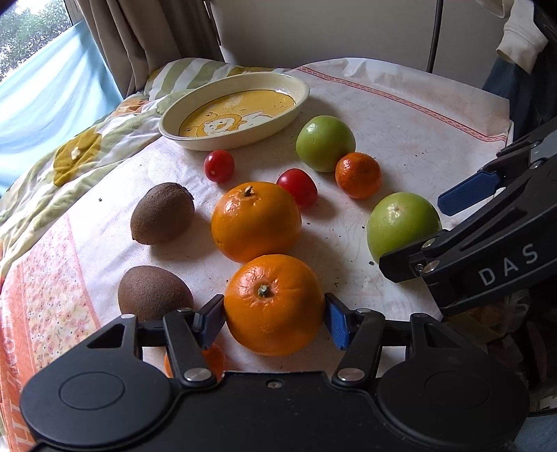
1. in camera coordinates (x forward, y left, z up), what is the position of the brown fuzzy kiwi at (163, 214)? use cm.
(19.6, 9.0, 2.2)
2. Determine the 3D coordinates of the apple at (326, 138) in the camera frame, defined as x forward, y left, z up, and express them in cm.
(20.6, -4.3, 8.7)
